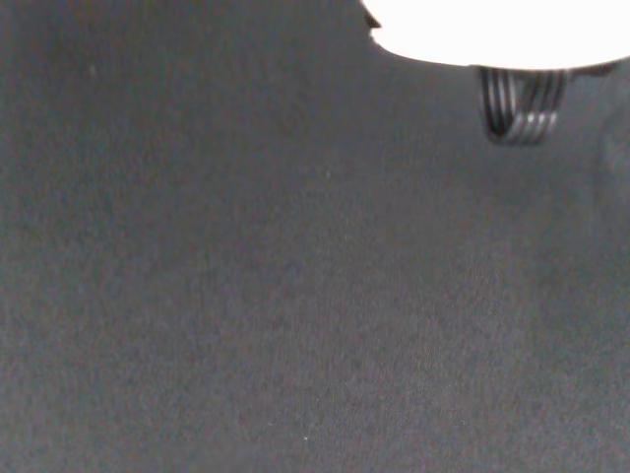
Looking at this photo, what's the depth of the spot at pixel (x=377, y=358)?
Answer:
24.7cm
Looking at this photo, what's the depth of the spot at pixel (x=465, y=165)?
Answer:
23.8cm
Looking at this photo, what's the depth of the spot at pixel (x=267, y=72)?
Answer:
23.3cm
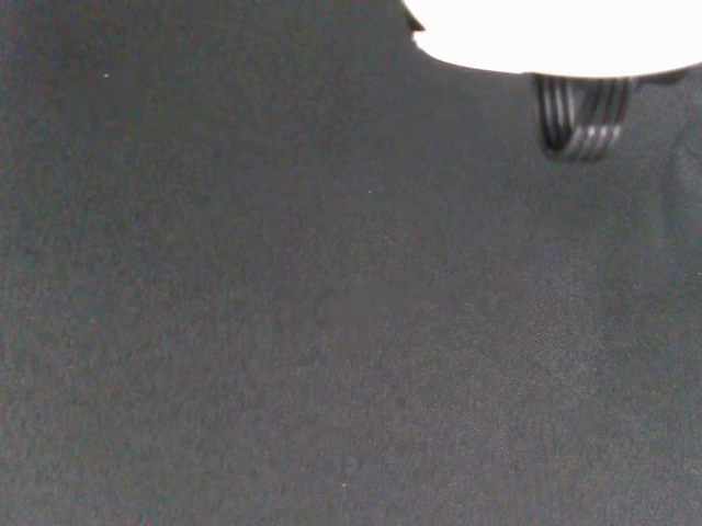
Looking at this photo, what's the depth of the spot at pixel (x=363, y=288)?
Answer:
24.1cm
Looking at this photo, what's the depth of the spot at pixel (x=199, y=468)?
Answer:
24.8cm
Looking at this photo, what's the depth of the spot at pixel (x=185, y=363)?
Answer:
24.3cm
